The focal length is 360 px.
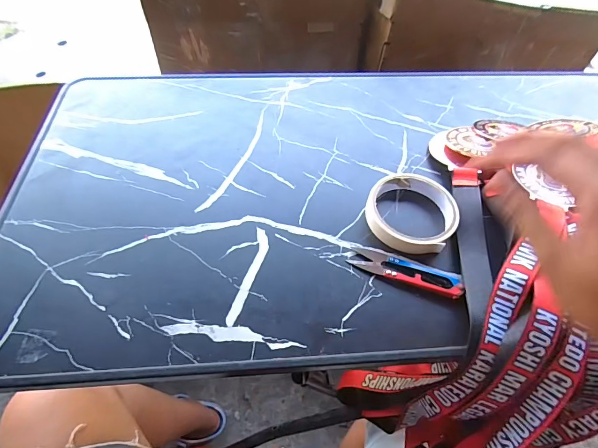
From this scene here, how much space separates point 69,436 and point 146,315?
264 mm

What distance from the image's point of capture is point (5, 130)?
0.865m

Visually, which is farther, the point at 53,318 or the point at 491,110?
the point at 491,110

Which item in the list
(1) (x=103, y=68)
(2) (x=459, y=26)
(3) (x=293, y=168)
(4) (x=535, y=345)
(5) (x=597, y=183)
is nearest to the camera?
(5) (x=597, y=183)

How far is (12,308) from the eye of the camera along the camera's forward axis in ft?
0.954

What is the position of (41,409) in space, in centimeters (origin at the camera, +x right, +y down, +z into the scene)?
(-32.8, 23.6, 44.9)

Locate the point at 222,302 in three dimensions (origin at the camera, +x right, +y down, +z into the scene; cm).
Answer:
(-6.6, 6.7, 30.4)

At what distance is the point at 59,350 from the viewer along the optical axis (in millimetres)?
275

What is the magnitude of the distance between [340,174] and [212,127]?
17.0cm

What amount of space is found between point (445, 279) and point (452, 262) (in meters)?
0.040

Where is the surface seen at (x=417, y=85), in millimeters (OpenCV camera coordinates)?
(169, -199, 512)

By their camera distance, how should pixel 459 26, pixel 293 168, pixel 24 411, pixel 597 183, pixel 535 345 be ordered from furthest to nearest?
1. pixel 459 26
2. pixel 24 411
3. pixel 293 168
4. pixel 535 345
5. pixel 597 183

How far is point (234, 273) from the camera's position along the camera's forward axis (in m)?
0.321

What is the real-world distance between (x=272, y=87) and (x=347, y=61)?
27.8 cm

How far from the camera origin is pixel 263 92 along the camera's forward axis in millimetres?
479

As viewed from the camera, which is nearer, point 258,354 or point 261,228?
point 258,354

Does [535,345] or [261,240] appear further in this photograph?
[261,240]

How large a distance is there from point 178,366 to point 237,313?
5.9cm

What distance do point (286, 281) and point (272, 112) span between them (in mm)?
238

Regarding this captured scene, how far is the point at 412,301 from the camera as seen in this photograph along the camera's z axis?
31.8cm

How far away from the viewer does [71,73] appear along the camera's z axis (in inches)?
65.70

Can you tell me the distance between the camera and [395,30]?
584 mm

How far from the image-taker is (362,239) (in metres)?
0.353
